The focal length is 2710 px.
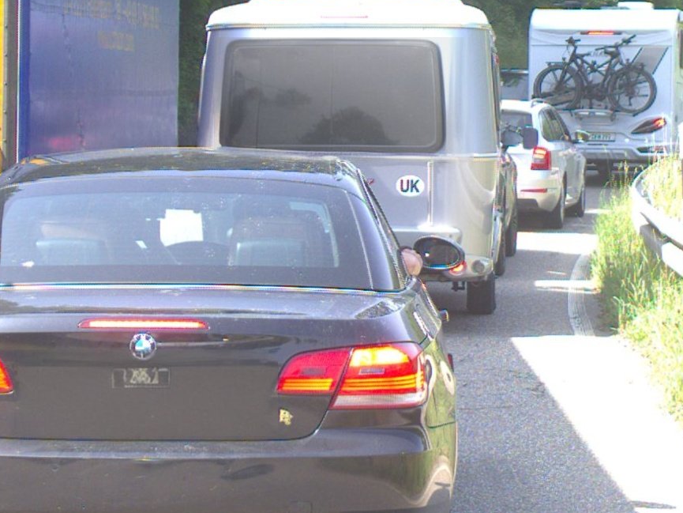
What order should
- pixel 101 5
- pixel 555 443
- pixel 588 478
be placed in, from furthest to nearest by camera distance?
pixel 101 5 → pixel 555 443 → pixel 588 478

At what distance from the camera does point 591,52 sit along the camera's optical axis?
137 ft

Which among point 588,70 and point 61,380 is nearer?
point 61,380

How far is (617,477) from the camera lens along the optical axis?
11157 mm

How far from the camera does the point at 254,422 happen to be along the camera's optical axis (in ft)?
24.4

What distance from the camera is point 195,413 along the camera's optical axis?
7436 millimetres

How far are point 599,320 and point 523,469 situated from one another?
23.7 ft

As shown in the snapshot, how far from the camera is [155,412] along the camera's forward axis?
7373 mm

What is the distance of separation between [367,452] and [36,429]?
0.90 m

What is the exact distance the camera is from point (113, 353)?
287 inches

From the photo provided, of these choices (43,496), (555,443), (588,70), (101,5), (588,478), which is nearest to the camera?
(43,496)

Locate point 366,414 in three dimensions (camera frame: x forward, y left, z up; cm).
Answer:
(734, -7, -42)

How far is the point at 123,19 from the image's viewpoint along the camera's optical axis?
20813 mm

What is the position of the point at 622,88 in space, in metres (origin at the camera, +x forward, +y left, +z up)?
(40.86, -4.25, 2.51)

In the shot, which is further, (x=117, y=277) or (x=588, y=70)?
(x=588, y=70)

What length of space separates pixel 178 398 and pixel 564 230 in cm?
2323

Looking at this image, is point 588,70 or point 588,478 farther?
point 588,70

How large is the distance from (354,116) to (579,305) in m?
3.47

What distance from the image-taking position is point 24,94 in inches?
717

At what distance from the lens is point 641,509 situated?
10432 millimetres

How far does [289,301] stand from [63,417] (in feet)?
2.99

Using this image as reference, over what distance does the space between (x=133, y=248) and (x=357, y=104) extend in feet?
29.8

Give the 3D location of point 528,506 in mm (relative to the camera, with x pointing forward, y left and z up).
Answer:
(10445, -718, -952)
